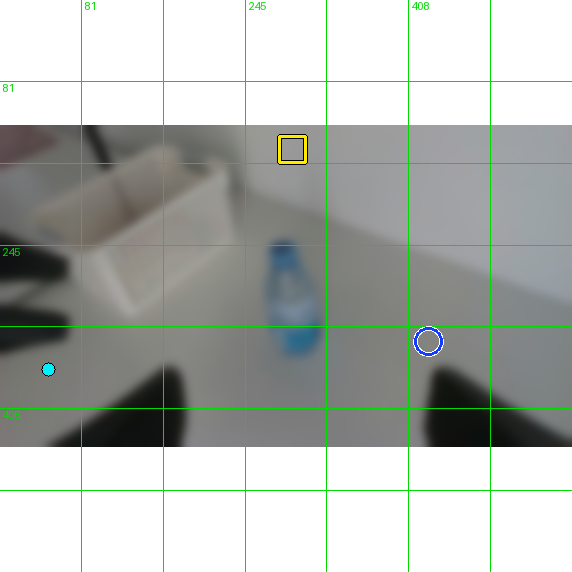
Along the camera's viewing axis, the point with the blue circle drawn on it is 52 cm out.
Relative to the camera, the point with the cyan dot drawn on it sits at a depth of 56 cm.
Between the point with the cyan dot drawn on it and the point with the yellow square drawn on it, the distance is 51 cm.
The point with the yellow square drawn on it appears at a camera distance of 70 cm.
